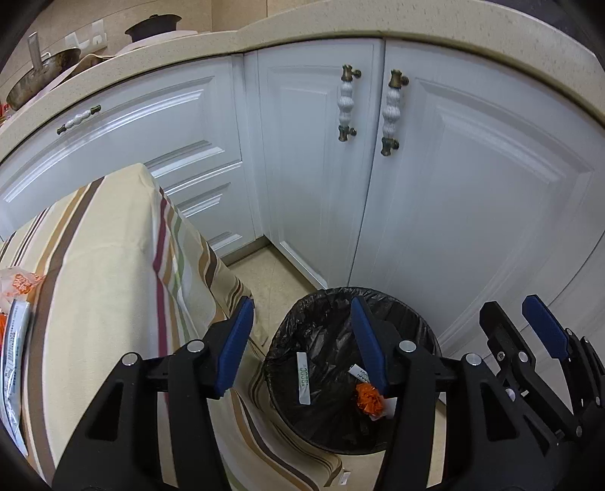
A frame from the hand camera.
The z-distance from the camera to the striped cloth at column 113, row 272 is 129 millimetres.
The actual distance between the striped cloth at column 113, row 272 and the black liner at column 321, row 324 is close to 331 millimetres.
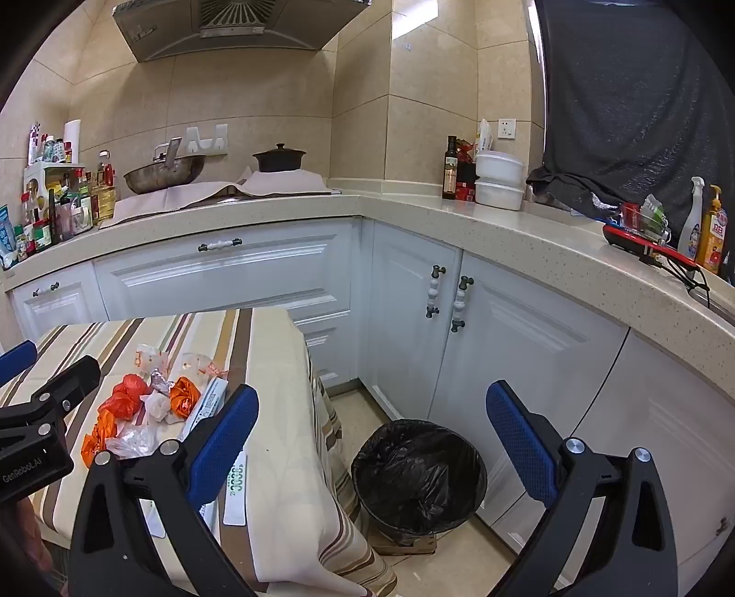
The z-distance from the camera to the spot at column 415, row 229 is 592 millimetres.
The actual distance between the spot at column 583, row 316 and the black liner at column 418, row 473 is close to 473 millimetres.
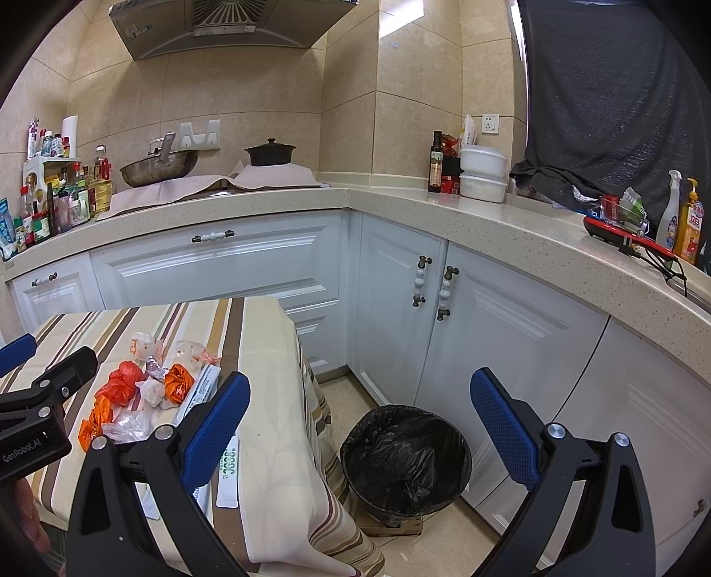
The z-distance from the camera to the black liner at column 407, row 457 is 553 millimetres.
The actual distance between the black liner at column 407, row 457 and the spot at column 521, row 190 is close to 942 millimetres.
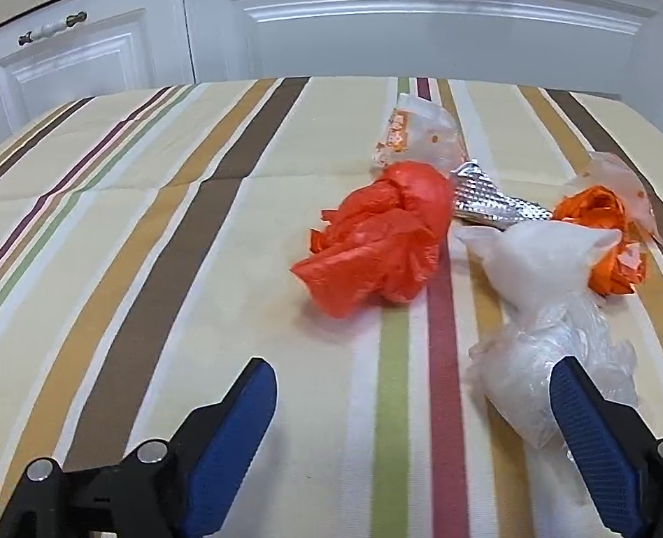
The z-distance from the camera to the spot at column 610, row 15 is 476 millimetres.
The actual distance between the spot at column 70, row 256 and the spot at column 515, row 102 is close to 395 millimetres.
